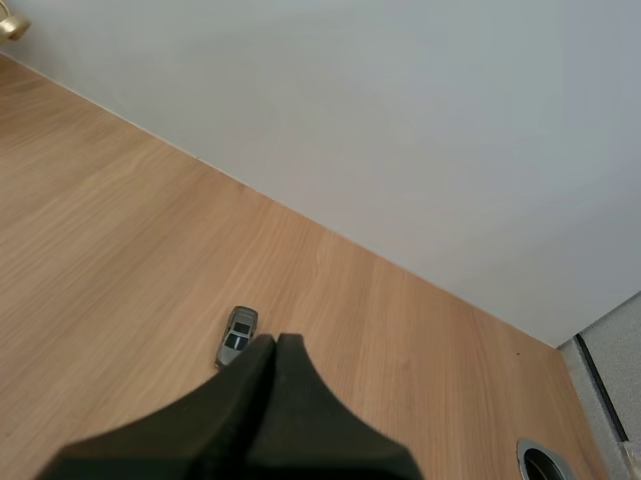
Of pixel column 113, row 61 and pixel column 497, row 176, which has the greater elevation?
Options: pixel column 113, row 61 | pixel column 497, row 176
pixel column 497, row 176

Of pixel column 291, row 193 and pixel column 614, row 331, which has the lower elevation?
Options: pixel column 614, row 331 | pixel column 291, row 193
pixel column 291, row 193

